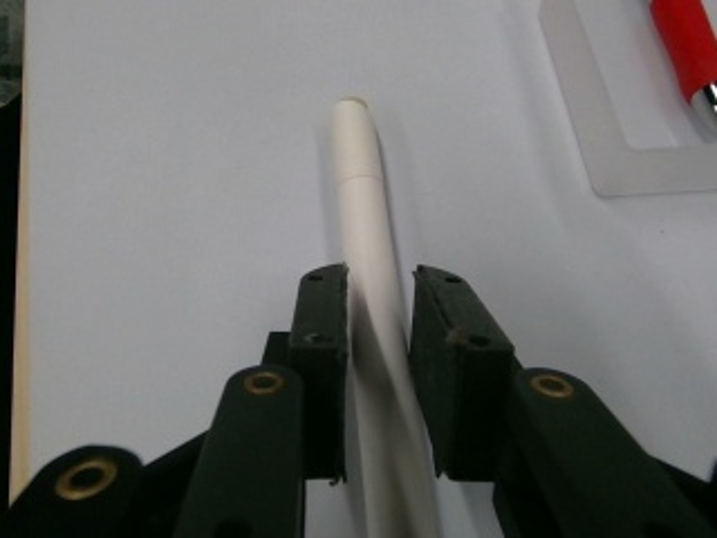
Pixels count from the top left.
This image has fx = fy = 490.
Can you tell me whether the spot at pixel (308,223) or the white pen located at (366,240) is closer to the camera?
the white pen located at (366,240)

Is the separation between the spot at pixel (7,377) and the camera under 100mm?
nope

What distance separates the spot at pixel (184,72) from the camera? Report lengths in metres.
roughly 0.161m

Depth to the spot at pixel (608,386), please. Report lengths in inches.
roughly 4.5in

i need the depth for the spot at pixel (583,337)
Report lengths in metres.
roughly 0.119m

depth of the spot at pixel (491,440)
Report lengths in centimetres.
roughly 7.2cm

